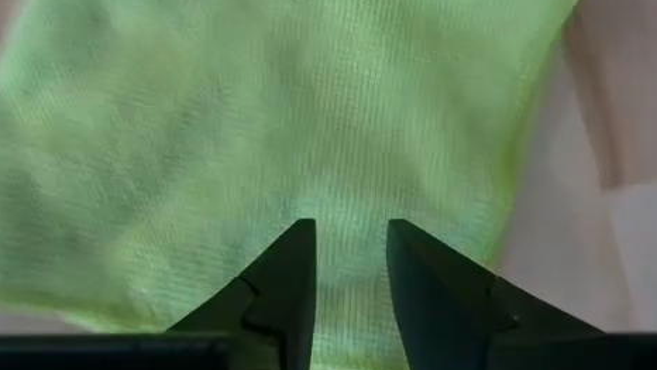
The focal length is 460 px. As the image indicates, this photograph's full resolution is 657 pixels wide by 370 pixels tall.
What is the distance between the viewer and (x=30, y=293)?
0.392 feet

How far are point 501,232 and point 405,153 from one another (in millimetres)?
43

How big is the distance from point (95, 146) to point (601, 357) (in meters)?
0.119

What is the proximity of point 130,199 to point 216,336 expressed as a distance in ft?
0.310

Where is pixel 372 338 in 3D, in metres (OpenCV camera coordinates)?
(0.012, 0.042, 0.130)

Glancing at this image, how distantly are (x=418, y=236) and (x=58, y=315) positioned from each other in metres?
0.098

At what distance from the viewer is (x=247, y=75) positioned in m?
0.127

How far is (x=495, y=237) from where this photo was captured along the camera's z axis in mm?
144

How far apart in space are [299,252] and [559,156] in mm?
111

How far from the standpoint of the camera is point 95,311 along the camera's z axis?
121mm

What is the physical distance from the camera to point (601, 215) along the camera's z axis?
0.157 meters

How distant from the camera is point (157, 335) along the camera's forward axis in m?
0.036

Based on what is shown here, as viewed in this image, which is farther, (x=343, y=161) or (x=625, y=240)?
(x=625, y=240)

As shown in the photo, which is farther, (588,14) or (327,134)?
(588,14)

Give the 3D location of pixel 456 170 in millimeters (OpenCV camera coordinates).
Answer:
(38, -5, 137)

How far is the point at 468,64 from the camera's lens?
142mm

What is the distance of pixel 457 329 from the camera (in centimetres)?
6.9

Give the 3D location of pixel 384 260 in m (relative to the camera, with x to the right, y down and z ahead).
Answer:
(0.016, 0.021, 0.130)

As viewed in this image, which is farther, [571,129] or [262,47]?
[571,129]

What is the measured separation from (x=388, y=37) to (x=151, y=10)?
6.9 cm

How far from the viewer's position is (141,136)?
0.121 meters
